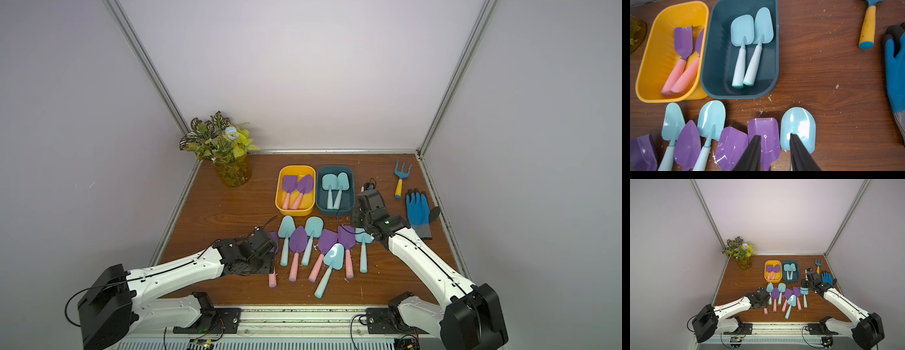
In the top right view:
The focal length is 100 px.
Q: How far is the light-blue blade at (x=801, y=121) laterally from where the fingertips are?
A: From here, 0.059 m to the right.
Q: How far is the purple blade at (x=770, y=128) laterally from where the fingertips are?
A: From here, 0.008 m to the left.
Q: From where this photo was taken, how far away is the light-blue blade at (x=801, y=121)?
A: Maybe 0.207 m.
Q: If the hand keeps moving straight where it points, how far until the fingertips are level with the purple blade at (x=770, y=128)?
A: 0.087 m in the pointing direction.
